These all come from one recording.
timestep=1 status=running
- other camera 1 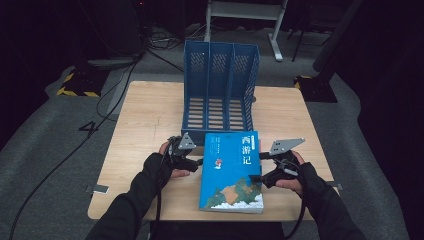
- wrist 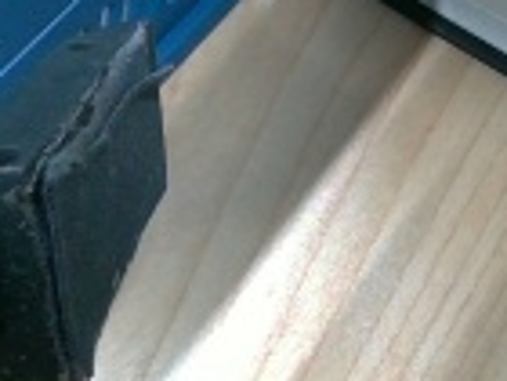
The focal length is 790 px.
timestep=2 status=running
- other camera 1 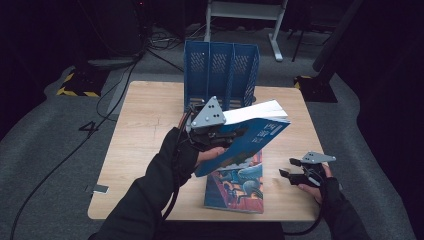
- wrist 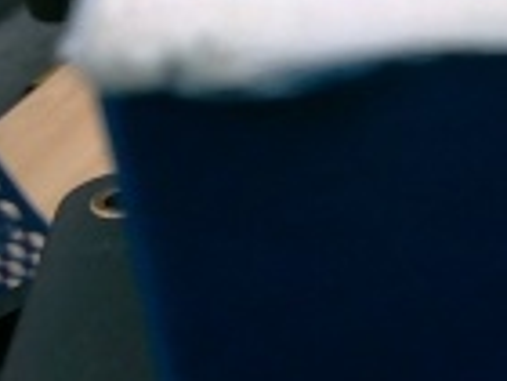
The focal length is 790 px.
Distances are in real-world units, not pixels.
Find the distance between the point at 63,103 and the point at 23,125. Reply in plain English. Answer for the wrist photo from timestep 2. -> Best guess: 0.035 m.
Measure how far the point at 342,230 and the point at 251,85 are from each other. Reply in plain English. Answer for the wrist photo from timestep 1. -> Somewhere around 0.037 m.
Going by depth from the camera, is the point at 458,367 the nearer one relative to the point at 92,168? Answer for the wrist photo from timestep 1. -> No.
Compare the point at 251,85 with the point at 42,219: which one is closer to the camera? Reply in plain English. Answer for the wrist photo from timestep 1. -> The point at 42,219 is closer.
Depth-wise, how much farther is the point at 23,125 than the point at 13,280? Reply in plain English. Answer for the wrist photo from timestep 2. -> 0.170 m behind.
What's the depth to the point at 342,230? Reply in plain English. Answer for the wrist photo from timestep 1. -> Its depth is about 0.147 m.
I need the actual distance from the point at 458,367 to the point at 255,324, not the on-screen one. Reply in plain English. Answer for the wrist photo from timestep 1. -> About 0.036 m.
